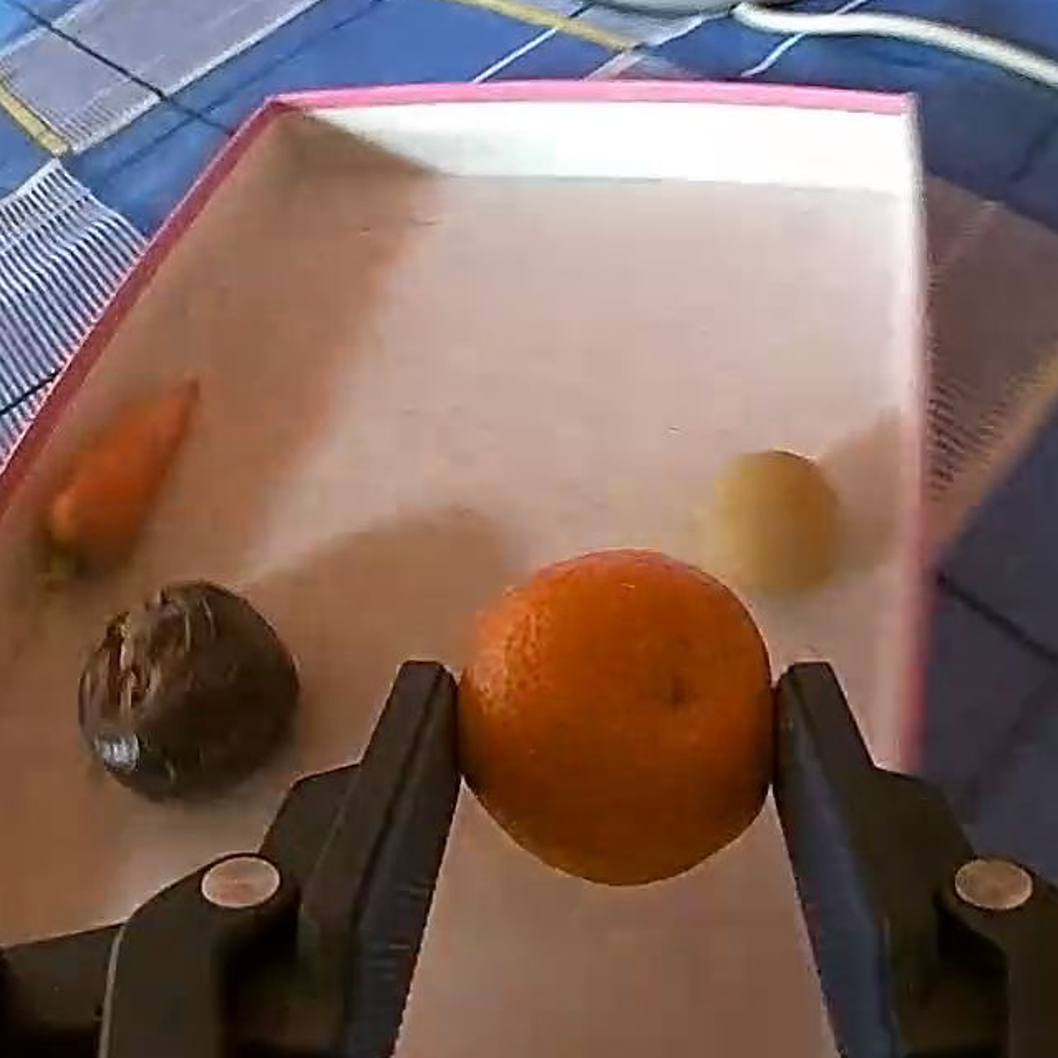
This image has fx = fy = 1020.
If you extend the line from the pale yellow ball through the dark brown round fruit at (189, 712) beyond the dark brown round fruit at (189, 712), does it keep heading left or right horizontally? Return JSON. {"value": "left"}
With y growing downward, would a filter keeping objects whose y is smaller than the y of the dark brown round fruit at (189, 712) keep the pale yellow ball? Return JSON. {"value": "yes"}
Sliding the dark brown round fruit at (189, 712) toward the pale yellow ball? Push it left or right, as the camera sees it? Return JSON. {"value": "right"}
